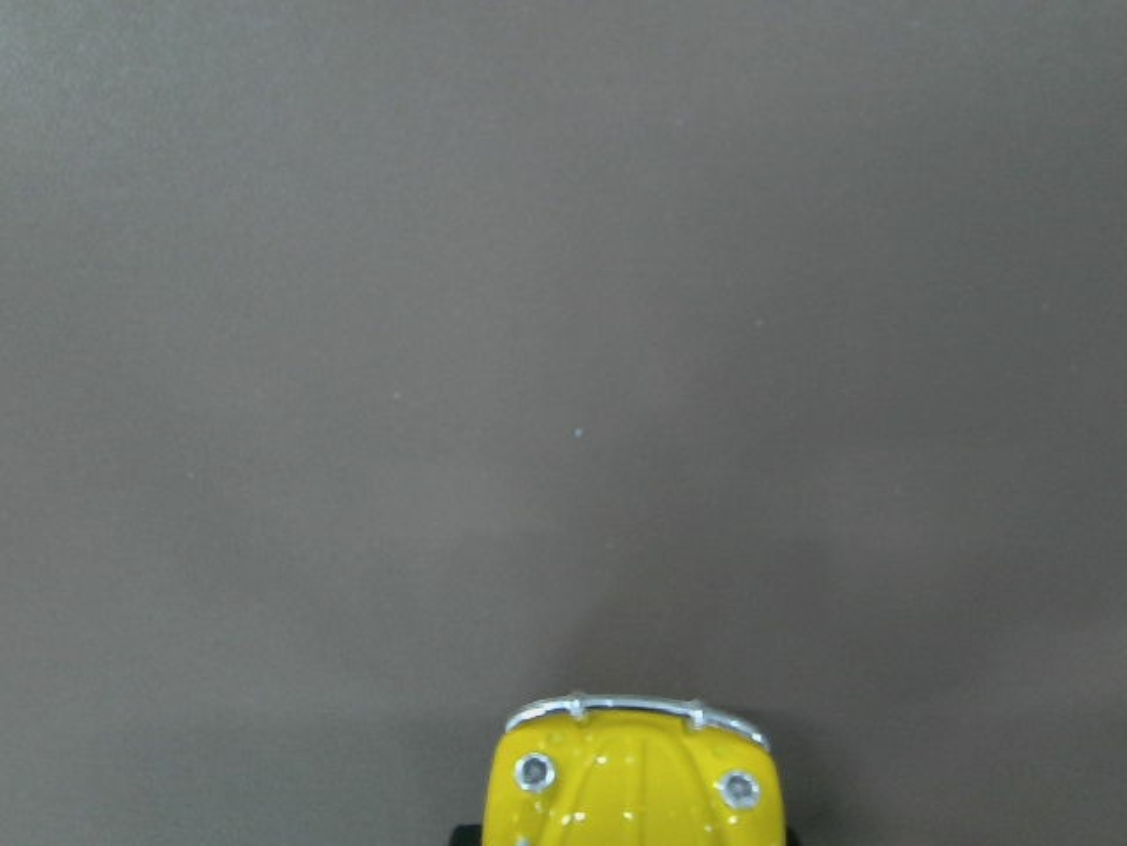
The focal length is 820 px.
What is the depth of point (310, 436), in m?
0.159
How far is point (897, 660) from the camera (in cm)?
15.8
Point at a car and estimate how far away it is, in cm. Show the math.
Pixel: (592, 771)
Endpoints: (492, 769), (775, 769)
Size in pixels = 775 - 492 = 283 px
Physical size: about 4.5 cm
Distance = focal length * physical size / size in pixels = 820 * 4.5 / 283 = 13.0 cm
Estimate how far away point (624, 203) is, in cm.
15.1
